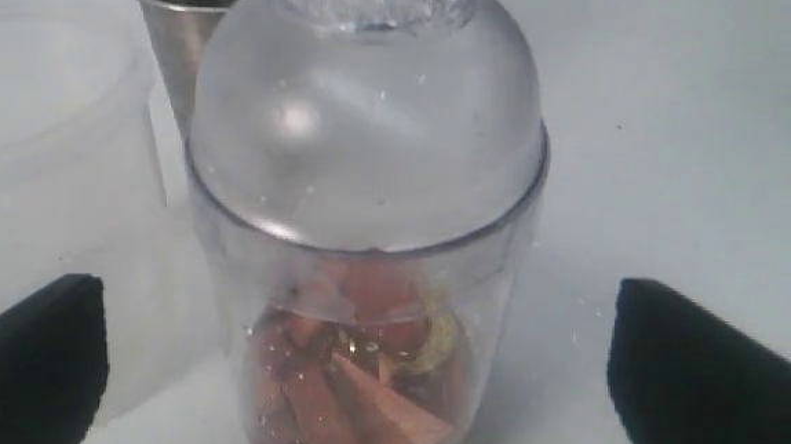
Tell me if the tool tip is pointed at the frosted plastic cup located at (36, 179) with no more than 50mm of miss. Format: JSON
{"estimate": false}
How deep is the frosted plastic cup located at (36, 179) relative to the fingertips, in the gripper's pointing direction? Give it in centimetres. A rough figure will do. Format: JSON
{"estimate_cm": 8}
